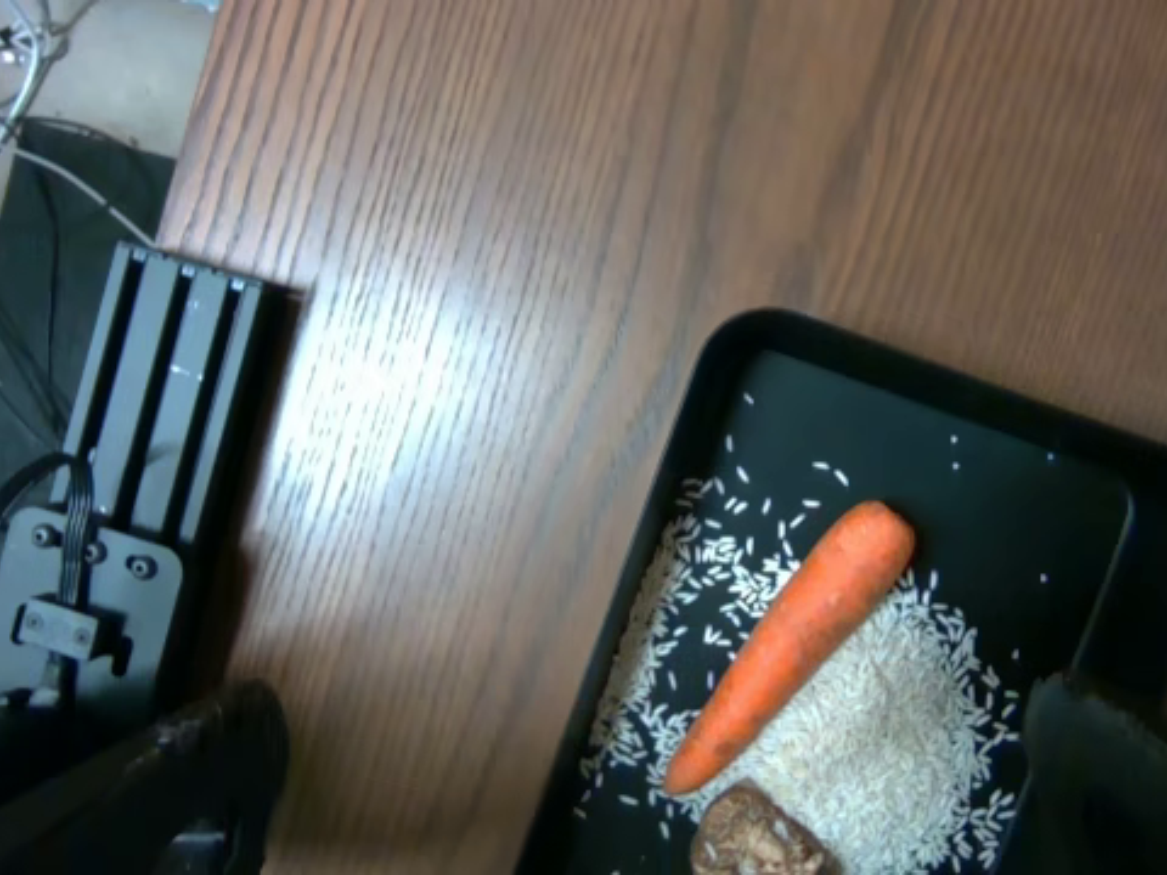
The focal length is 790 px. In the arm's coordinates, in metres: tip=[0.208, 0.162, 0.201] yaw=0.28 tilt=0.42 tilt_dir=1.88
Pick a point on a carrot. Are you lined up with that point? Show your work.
Carrot: pixel (837, 586)
Where the gripper would land: (661, 511)
Gap right in the image: about 0.062 m
Gap up in the image: about -0.024 m
Image right, in the arm's axes = (cos(yaw), sin(yaw)) = (cos(0.28), sin(0.28)) = (0.961, 0.276)
Image up, in the arm's axes = (-sin(yaw), cos(yaw)) = (-0.276, 0.961)
Move = gap right * image right + gap up * image up = 0.062 * (0.961, 0.276) + (-0.024) * (-0.276, 0.961) = (0.066, -0.006) m
Goal = tip + move = (0.208, 0.162) + (0.066, -0.006) = (0.274, 0.156) m
Distance to move = sqrt(0.066^2 + (-0.006)^2) = 0.066 m
Lined up (within 0.02 m)? 0.066 >= 0.02, so no
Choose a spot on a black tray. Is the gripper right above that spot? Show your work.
Black tray: pixel (1070, 518)
Where the gripper would land: (661, 511)
Gap right in the image: about 0.155 m
Gap up in the image: about -0.002 m
Image right, in the arm's axes = (cos(yaw), sin(yaw)) = (cos(0.28), sin(0.28)) = (0.961, 0.276)
Image up, in the arm's axes = (-sin(yaw), cos(yaw)) = (-0.276, 0.961)
Move = gap right * image right + gap up * image up = 0.155 * (0.961, 0.276) + (-0.002) * (-0.276, 0.961) = (0.150, 0.041) m
Goal = tip + move = (0.208, 0.162) + (0.150, 0.041) = (0.358, 0.203) m
Distance to move = sqrt(0.150^2 + 0.041^2) = 0.156 m
Lined up (within 0.02 m)? 0.156 >= 0.02, so no
